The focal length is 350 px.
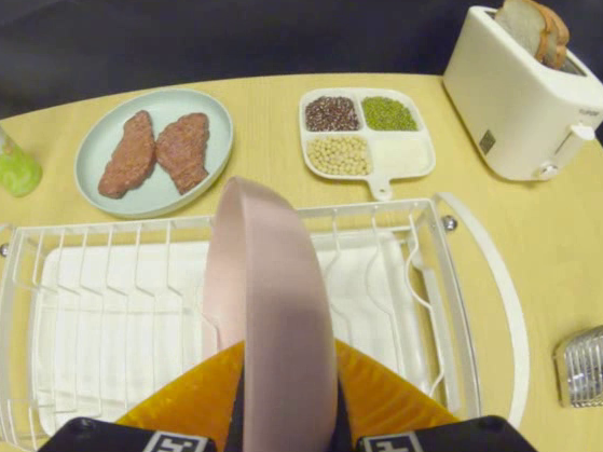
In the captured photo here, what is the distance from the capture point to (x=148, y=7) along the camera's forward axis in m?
0.39

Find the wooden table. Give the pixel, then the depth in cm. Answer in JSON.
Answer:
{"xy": [562, 244], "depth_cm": 35.6}

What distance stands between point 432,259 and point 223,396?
0.30m

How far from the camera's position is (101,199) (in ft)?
1.23

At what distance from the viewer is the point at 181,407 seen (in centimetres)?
8.9

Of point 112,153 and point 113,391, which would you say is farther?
point 112,153

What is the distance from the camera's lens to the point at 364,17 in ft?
1.54

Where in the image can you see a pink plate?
[271,299]

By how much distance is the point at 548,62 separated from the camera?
0.944ft

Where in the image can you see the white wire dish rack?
(107, 310)

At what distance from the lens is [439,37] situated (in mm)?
508

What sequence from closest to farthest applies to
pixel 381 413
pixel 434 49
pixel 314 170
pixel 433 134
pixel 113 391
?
pixel 381 413, pixel 113 391, pixel 314 170, pixel 433 134, pixel 434 49

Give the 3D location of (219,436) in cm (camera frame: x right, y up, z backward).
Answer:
(-2.2, -6.7, -7.7)

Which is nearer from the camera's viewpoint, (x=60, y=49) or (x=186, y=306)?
(x=186, y=306)

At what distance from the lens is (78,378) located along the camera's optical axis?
0.27 meters

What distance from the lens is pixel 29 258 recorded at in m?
0.34

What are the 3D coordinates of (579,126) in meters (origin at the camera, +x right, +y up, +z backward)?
(0.322, 0.124, -0.284)

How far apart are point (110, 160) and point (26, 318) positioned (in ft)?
0.88

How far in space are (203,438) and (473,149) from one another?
19.23 inches

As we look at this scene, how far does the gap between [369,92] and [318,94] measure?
2.96 inches
